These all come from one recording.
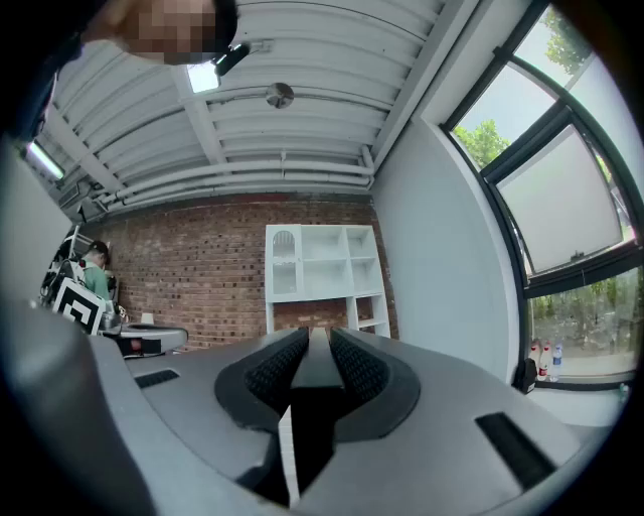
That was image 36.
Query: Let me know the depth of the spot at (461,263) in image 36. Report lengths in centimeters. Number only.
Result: 67.4
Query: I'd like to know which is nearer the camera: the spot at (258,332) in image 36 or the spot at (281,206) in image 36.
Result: spot at (258,332) in image 36
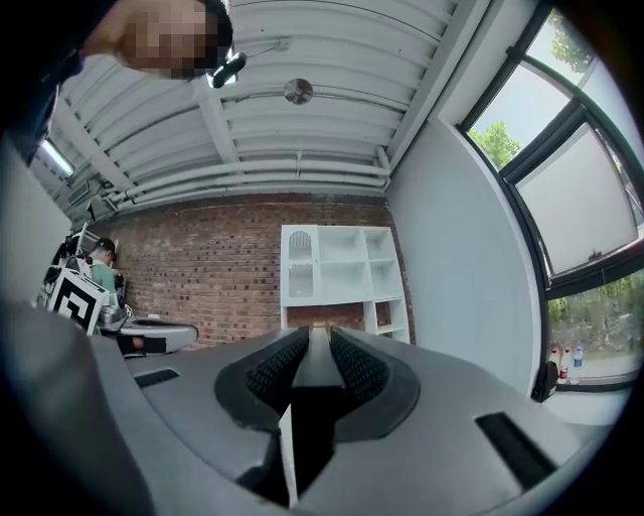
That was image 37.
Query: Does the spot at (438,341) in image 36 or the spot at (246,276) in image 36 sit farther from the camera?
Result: spot at (246,276) in image 36
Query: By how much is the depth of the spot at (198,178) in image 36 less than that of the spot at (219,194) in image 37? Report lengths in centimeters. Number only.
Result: 20.6
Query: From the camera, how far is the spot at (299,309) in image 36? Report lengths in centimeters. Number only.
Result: 125.2
